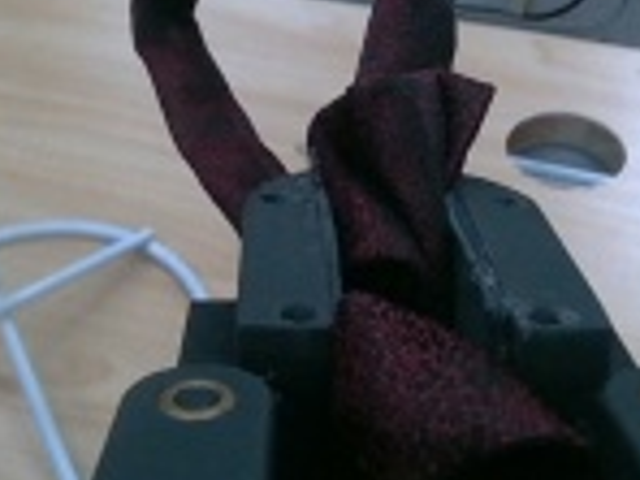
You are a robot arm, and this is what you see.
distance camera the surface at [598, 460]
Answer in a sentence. The estimated depth of the surface at [598, 460] from the camera is 7.4 cm.
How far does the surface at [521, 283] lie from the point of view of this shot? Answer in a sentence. From where the picture was taken, the surface at [521, 283] is about 8.6 cm away.
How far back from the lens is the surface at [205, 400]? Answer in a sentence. The estimated depth of the surface at [205, 400] from the camera is 7.4 cm.
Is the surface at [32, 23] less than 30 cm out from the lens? no
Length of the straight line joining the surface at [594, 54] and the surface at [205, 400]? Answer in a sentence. The real-world distance between the surface at [594, 54] and the surface at [205, 400] is approximately 40.6 cm.
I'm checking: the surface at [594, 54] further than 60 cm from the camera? no
